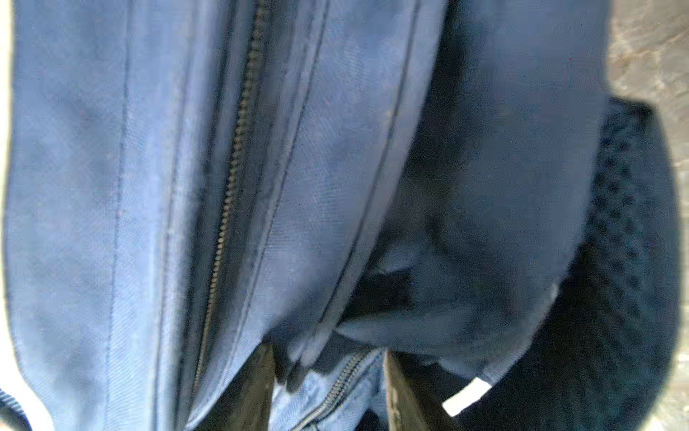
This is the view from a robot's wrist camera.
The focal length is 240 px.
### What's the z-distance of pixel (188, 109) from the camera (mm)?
Pixel (188, 109) sits about 60 mm away.

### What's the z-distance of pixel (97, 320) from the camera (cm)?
Depth: 9.0 cm.

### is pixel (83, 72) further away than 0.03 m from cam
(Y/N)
Y.

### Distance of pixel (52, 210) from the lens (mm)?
Depth: 78 mm.

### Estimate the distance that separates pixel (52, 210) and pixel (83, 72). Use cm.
About 4.4 cm apart.

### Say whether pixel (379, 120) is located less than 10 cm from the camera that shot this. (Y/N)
Y.

